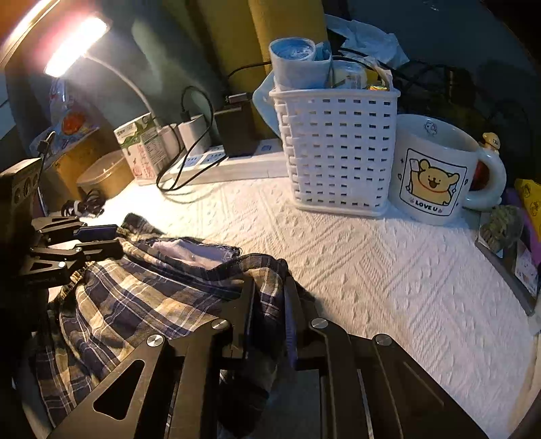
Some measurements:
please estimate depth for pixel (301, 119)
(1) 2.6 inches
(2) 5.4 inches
2
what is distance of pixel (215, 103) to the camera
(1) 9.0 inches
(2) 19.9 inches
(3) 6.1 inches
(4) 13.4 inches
1
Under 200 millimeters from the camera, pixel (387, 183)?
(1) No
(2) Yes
2
